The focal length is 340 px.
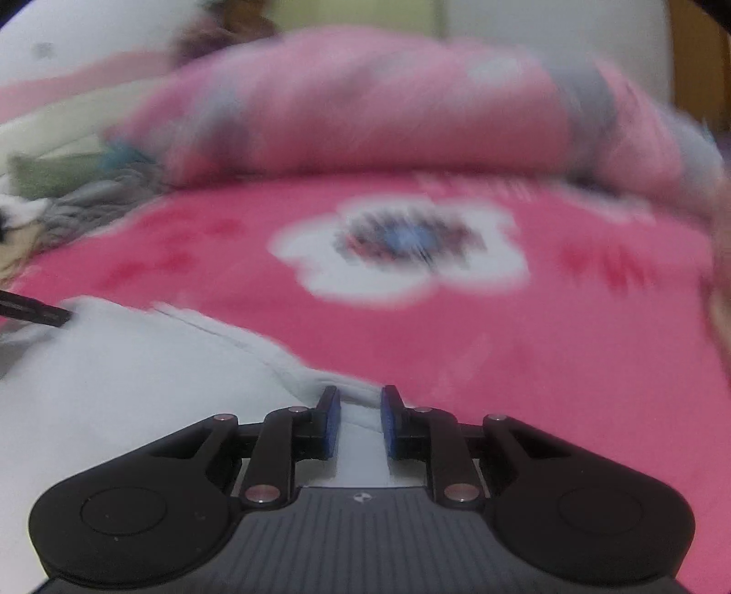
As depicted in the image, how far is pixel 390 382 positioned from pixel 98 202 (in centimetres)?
66.7

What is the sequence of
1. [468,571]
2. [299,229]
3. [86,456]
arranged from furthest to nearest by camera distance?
[299,229] → [86,456] → [468,571]

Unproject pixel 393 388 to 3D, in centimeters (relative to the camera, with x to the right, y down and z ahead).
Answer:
(1.1, 2.7, 12.2)

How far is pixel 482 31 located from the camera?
1522 millimetres

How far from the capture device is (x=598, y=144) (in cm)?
41.6

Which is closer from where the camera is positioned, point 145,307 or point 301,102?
point 145,307

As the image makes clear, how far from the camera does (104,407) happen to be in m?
0.127

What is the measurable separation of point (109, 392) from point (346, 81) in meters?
0.484

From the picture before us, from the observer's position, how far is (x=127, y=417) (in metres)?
0.123

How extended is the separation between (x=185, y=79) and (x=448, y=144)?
509 millimetres

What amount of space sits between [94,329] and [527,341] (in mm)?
275

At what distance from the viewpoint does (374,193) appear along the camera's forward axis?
0.419 meters

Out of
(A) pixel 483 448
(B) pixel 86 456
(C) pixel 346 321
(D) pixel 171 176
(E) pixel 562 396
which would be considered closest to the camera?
(A) pixel 483 448

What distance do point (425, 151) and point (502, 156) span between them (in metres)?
0.120

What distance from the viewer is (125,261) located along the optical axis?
1.100 ft

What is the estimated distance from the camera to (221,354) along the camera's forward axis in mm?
158

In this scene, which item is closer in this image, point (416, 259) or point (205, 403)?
point (205, 403)

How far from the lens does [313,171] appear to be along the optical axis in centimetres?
51.6

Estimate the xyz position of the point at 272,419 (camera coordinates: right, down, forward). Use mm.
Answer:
(-24, 29, 87)

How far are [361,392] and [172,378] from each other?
0.090 meters

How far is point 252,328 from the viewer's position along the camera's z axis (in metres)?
0.216

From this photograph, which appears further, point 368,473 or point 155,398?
point 155,398

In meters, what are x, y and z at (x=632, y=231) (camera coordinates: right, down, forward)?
(0.344, -0.105, 0.327)
